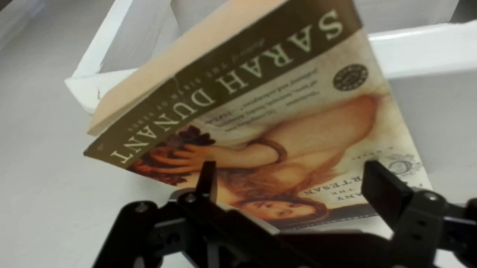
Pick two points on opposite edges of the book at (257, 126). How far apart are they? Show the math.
Actual span ≈ 13.4 cm
Edges: (144, 175), (381, 73)
Span in the image = √((381 − 144)² + (175 − 73)²) = 258 px
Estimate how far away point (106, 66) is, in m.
0.184
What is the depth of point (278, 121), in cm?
12.8
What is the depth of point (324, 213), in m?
0.218
